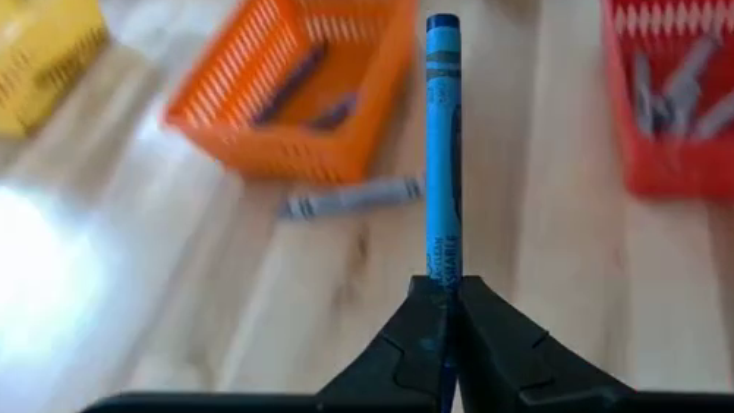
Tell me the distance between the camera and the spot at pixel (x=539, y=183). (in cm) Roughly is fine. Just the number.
25

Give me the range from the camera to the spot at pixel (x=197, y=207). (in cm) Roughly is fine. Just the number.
30

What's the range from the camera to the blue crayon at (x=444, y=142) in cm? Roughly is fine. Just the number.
11

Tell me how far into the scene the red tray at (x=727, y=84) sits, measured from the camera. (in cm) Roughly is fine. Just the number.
25

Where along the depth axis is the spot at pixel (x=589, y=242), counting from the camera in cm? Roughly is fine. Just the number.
22

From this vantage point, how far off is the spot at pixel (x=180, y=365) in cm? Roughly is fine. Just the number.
24

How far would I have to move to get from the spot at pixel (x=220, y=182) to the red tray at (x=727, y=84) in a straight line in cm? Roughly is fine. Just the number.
30

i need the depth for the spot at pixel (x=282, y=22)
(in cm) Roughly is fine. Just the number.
34

